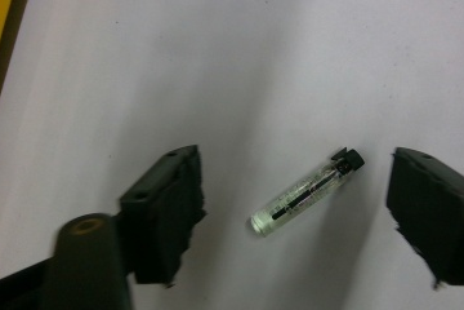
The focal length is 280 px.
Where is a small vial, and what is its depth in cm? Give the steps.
Position in the image: (320, 184)
Edges: (255, 230), (359, 154)
Size in the image = √((359 - 255)² + (230 - 154)²) = 129 px
Physical size ≈ 5.3 cm
Distance = focal length × physical size / size in the image = 280 × 5.3 / 129 = 11.5 cm
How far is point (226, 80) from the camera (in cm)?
12.5
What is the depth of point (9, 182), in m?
0.14
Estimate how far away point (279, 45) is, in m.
0.12
